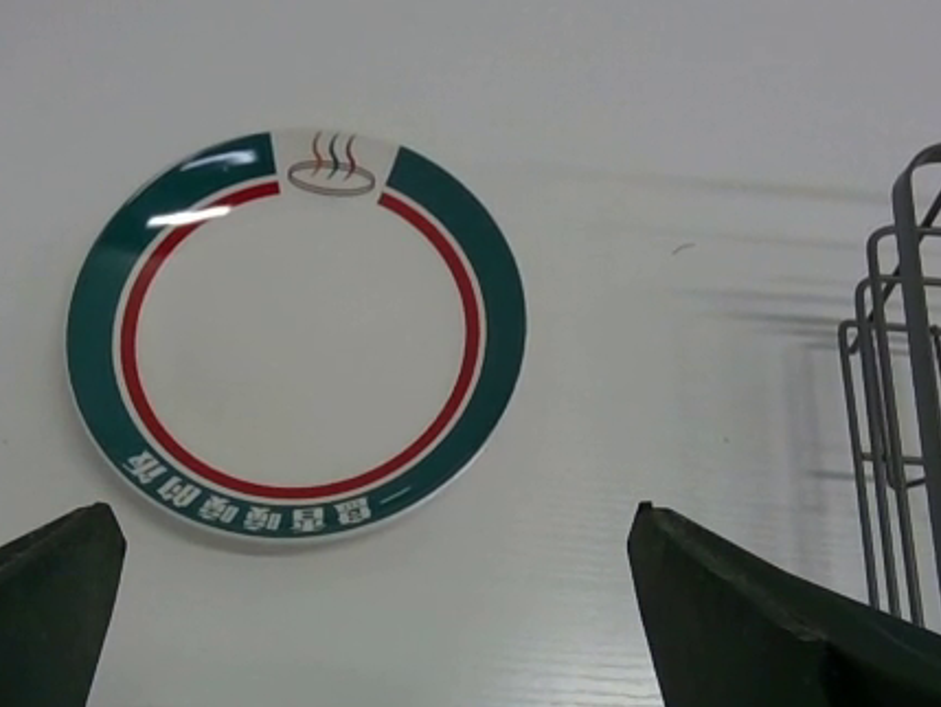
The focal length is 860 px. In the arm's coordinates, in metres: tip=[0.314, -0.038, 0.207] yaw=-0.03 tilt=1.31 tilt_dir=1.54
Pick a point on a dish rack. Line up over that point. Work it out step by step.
Dish rack: pixel (891, 451)
Spot straight below the gripper: (379, 688)
Offset right in the image ≈ 0.215 m
Offset up in the image ≈ 0.093 m
Image right, in the arm's axes = (cos(yaw), sin(yaw)) = (cos(-0.03), sin(-0.03)) = (1.000, -0.030)
Image up, in the arm's axes = (-sin(yaw), cos(yaw)) = (0.030, 1.000)
Move = offset right * image right + offset up * image up = 0.215 * (1.000, -0.030) + 0.093 * (0.030, 1.000) = (0.218, 0.087) m
Goal = tip + move = (0.314, -0.038) + (0.218, 0.087) = (0.532, 0.049) m
Length of the move = sqrt(0.218^2 + 0.087^2) = 0.235 m
Lined up before moving (within 0.02 m)? 0.235 >= 0.02, so no
